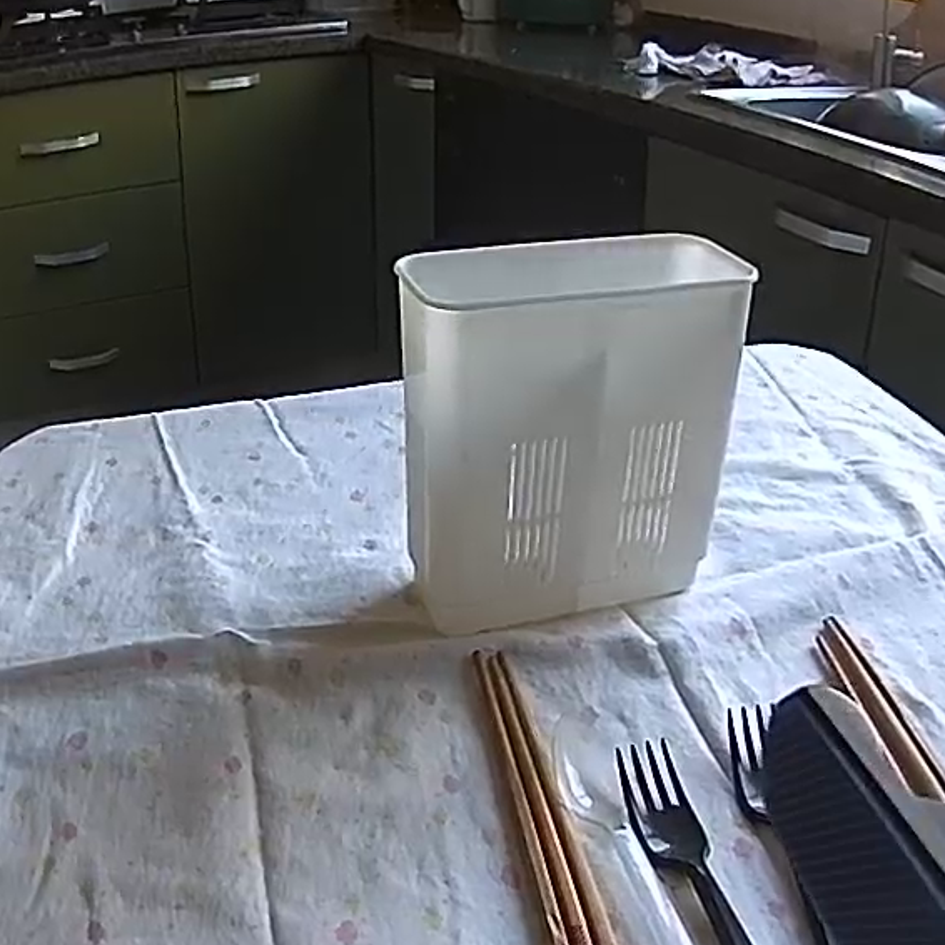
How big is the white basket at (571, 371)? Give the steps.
Actual size ≈ 16.5 cm
Edges: (574, 240), (591, 606)
Size in the image = √((591 - 574)² + (606 - 240)²) = 366 px
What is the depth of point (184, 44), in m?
1.870
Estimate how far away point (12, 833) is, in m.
0.350
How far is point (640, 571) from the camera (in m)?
0.456
